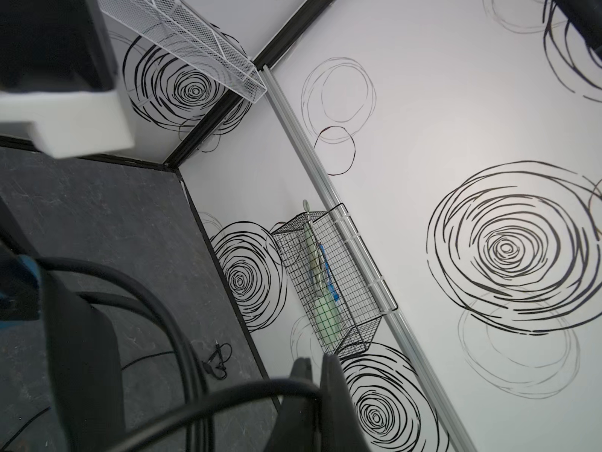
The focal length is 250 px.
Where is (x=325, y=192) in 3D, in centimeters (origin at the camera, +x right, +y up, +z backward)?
(6.2, 7.8, -62.4)

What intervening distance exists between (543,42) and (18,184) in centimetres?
100.5

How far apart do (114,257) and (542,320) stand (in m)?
0.88

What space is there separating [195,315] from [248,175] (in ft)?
1.29

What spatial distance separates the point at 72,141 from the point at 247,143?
2.372ft

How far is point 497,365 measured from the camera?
0.50 metres

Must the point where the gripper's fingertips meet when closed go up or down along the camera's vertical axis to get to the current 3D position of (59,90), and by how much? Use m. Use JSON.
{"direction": "up", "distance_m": 0.090}

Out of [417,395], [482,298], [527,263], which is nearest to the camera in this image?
[527,263]

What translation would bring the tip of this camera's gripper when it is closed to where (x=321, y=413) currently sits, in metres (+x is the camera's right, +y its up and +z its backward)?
(0.002, 0.001, 0.023)

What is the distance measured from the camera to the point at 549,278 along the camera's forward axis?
452 mm

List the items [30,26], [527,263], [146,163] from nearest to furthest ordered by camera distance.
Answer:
[30,26]
[527,263]
[146,163]

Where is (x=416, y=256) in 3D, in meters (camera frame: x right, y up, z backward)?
(0.264, -0.064, -0.561)

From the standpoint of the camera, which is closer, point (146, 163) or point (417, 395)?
point (417, 395)

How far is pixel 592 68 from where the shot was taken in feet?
1.34

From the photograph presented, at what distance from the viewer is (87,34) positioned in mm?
80

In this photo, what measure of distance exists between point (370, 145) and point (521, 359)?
0.52 m

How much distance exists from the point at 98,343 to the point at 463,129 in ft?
2.06

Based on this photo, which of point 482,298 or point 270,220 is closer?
point 482,298

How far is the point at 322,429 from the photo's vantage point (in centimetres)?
6.7

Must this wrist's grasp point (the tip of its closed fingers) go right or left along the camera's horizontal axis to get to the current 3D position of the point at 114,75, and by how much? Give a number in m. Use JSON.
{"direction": "left", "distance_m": 0.067}

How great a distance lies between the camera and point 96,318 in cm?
14.0

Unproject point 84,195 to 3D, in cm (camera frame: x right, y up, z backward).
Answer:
(-47.6, 6.4, -58.3)

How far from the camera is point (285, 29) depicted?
646 millimetres

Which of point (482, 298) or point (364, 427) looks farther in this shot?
point (364, 427)

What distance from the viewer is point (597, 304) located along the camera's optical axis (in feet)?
1.38

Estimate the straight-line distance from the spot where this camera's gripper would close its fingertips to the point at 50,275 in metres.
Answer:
0.14

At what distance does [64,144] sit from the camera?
3.64 inches
